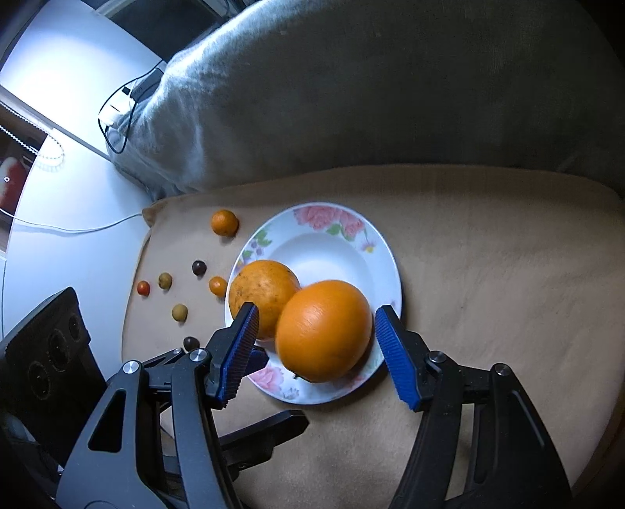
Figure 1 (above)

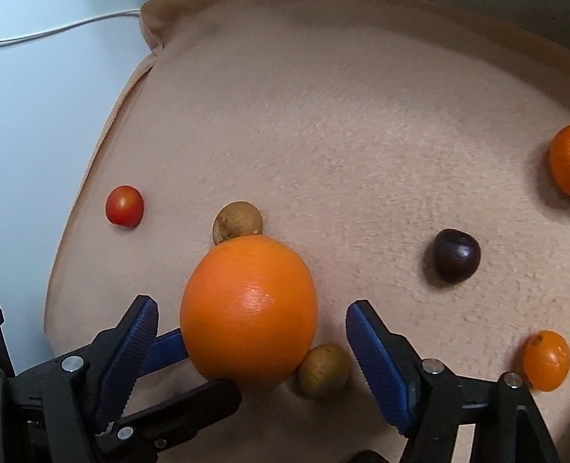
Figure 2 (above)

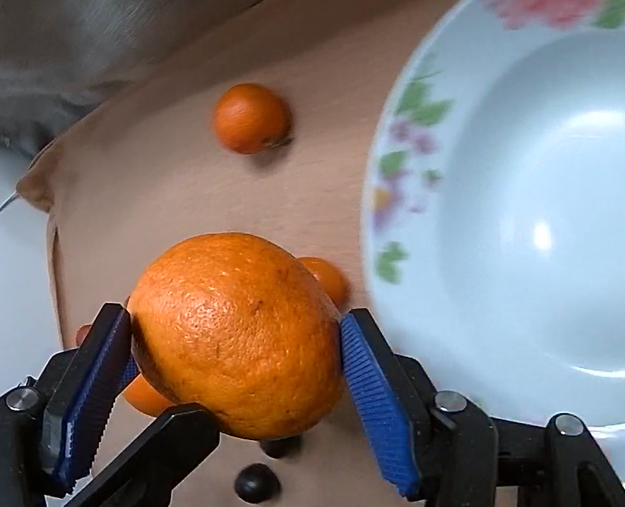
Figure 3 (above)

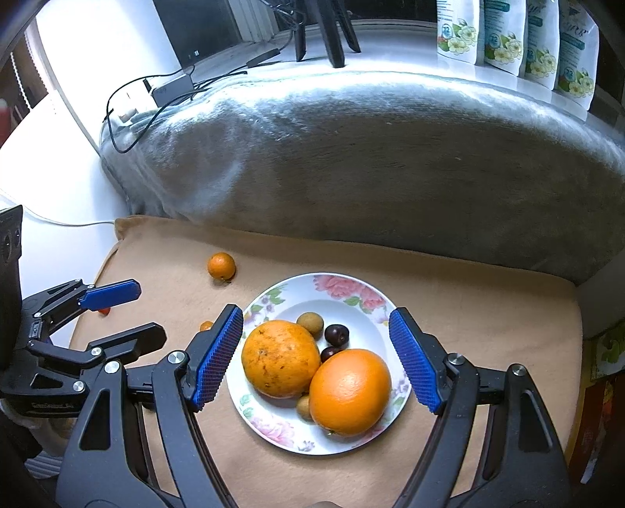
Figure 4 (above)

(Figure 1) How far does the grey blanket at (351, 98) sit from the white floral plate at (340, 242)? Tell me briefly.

roughly 0.121 m

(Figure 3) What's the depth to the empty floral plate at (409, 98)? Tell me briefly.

Roughly 0.142 m from the viewpoint.

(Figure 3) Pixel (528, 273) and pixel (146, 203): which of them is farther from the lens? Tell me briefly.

Pixel (146, 203) is further.

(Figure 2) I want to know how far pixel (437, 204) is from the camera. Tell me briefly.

It's about 0.130 m away.

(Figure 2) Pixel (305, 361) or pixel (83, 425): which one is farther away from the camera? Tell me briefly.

Pixel (305, 361) is the more distant one.

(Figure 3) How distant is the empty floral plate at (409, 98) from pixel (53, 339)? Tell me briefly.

Around 0.460 m.

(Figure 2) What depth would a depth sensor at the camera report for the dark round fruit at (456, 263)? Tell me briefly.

Roughly 0.112 m.

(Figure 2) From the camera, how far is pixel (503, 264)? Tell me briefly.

About 0.112 m from the camera.

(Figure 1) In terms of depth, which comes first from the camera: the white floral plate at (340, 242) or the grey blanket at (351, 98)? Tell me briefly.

It's the grey blanket.

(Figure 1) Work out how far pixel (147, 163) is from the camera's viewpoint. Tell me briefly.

About 0.317 m from the camera.

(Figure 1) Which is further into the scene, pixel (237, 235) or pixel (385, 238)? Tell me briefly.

I'd go with pixel (237, 235).

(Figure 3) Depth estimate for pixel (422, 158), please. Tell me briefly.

0.150 m or so.

